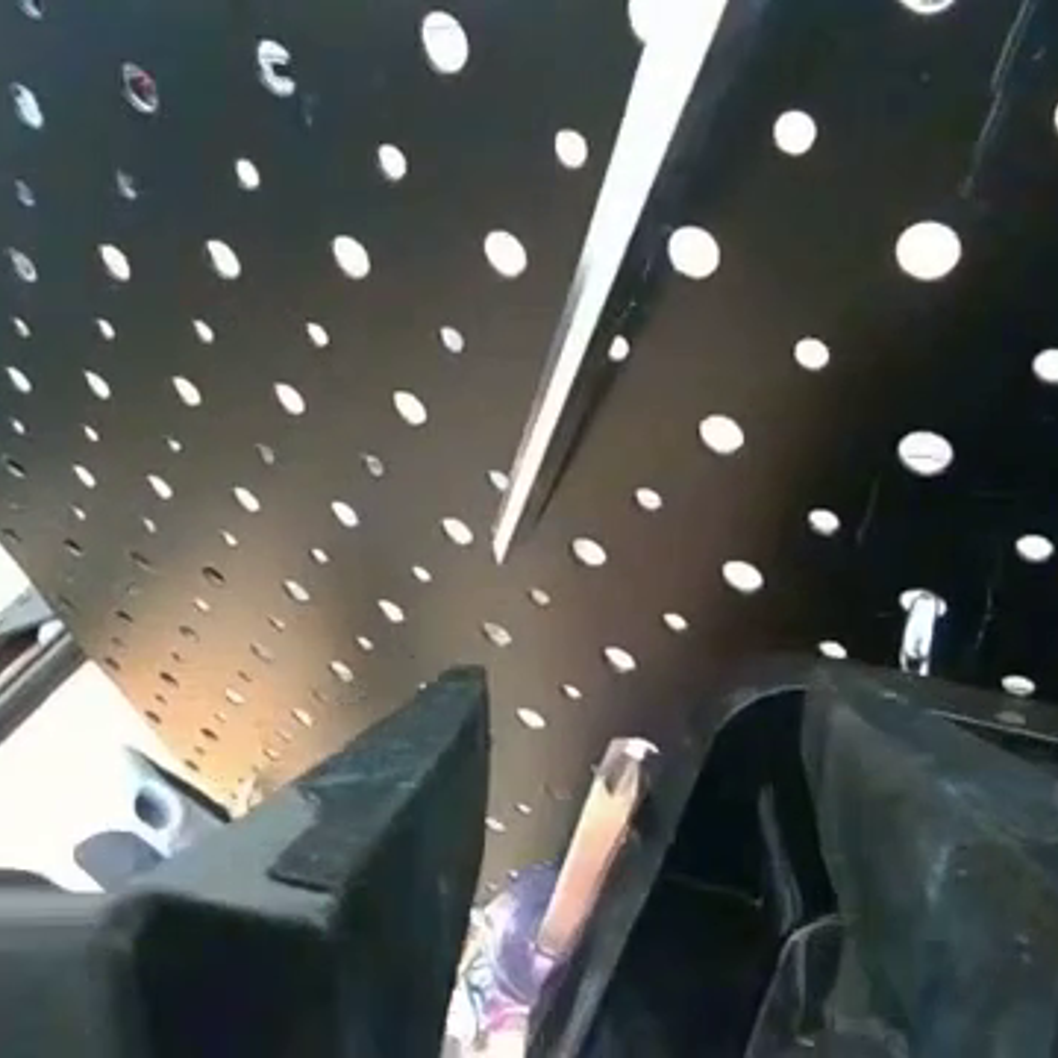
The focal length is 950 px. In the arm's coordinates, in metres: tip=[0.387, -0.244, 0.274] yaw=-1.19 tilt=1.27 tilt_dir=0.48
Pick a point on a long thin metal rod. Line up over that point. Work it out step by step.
Long thin metal rod: pixel (586, 265)
Where the gripper would land: (691, 798)
Offset right in the image ≈ 0.006 m, after correcting for the viewing angle (in raw pixels, the point is left of the landing spot)
Offset up in the image ≈ 0.020 m
Image right, in the arm's axes = (cos(yaw), sin(yaw)) = (cos(-1.19), sin(-1.19)) = (0.372, -0.928)
Image up, in the arm's axes = (-sin(yaw), cos(yaw)) = (0.928, 0.372)
Move = offset right × image right + offset up × image up = 0.006 × (0.372, -0.928) + 0.020 × (0.928, 0.372) = (0.021, 0.002) m
Target = tip + move = (0.387, -0.244) + (0.021, 0.002) = (0.408, -0.242) m
Distance to move = √(0.021² + 0.002²) = 0.021 m
Lined up to begin with (within 0.02 m)? 0.021 ≥ 0.02, so no
